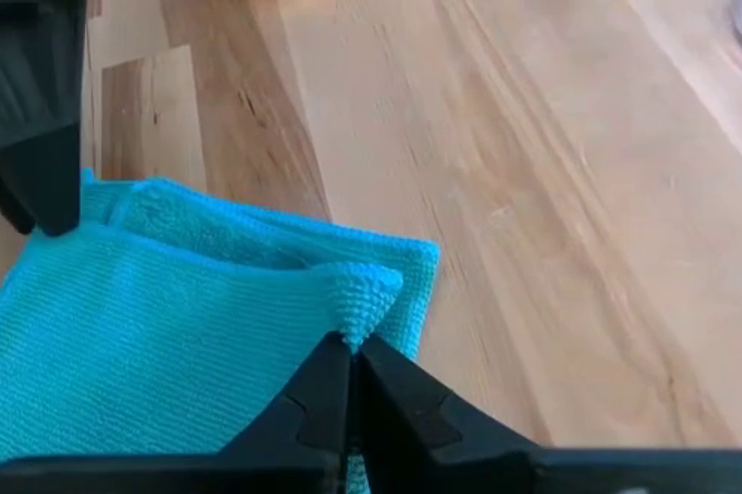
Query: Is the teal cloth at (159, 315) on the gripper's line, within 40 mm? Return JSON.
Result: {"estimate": false}
